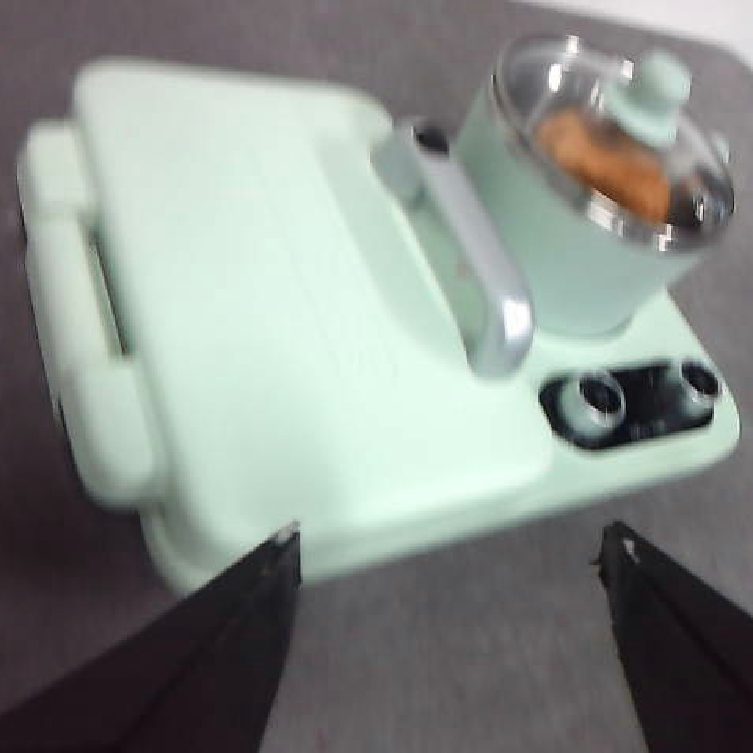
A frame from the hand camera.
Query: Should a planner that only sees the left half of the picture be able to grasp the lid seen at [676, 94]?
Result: no
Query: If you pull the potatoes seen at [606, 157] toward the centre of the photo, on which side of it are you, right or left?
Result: left
